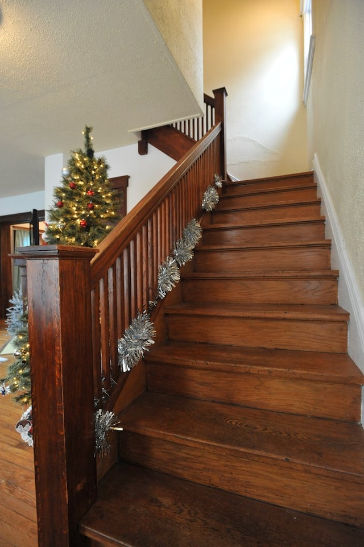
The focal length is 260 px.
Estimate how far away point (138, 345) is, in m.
1.19
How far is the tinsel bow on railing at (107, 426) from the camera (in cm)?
97.7
